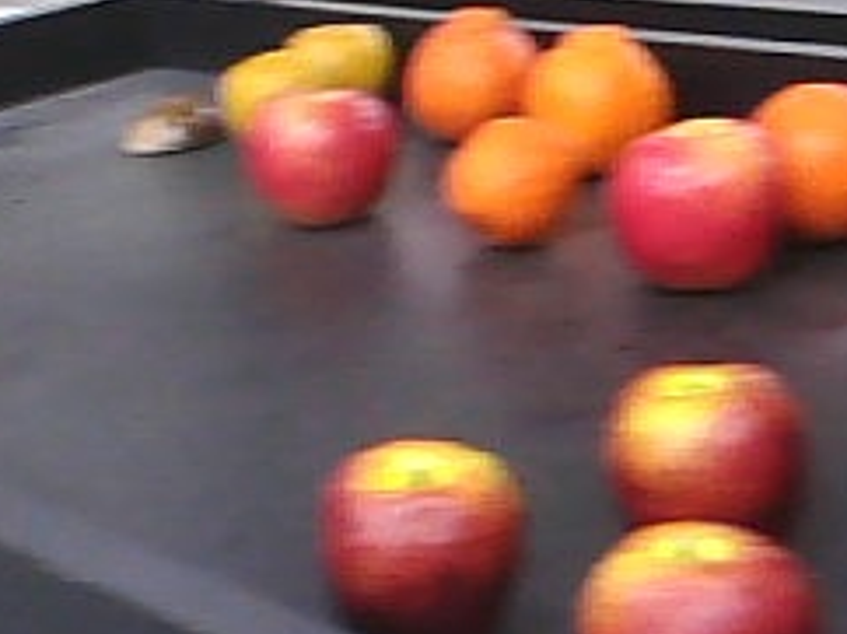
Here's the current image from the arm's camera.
compared to the red apple at [421, 516], is the pinker apple at [320, 148] farther from or closer to the camera?
Options: closer | farther
farther
Direction check: does moving the red-and-yellow apple at [694, 194] to the pinker apple at [320, 148] mean going left or right in the image?
Options: left | right
left
If the robot picked up the pinker apple at [320, 148] and carried it over to the red apple at [421, 516], would it move up or down in the image?
Options: down | up
down
Depth from the camera, the red-and-yellow apple at [694, 194] as reference: is the red apple at [421, 516] farther or closer?
Options: farther | closer
closer
